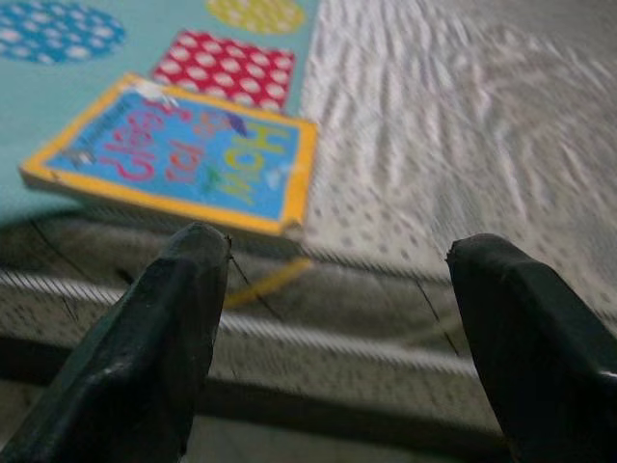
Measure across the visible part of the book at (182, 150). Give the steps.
True span ≈ 19.1 cm
Opposite edges: (67, 127), (310, 177)
Apparent span = √((310 - 67)² + (177 - 127)²) = 248 px
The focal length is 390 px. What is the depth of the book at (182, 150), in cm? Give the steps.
Distance from the camera = focal length × true span / apparent span = 390 × 19.1 / 248 = 30.0 cm
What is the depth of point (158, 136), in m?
0.321
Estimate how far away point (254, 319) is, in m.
0.307
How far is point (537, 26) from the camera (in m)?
0.803
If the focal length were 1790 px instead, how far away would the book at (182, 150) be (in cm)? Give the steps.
Distance from the camera = focal length × true span / apparent span = 1790 × 19.1 / 248 = 137.9 cm
